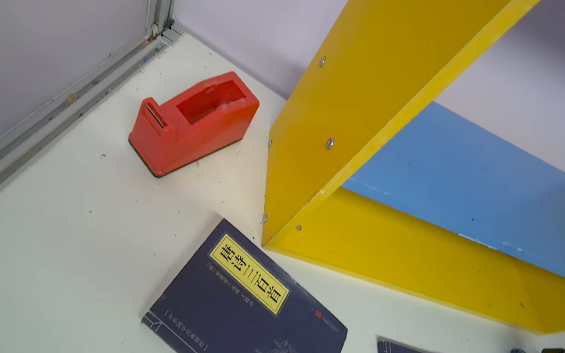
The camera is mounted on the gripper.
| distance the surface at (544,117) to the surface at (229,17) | 525mm |
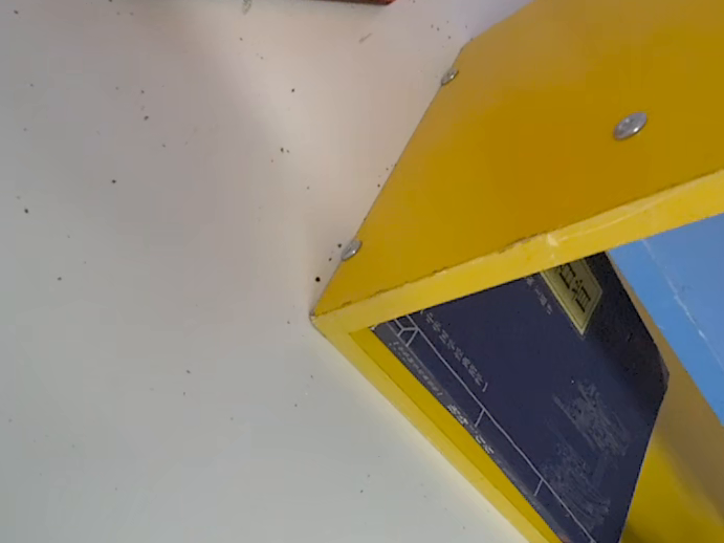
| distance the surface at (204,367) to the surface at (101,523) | 60mm |
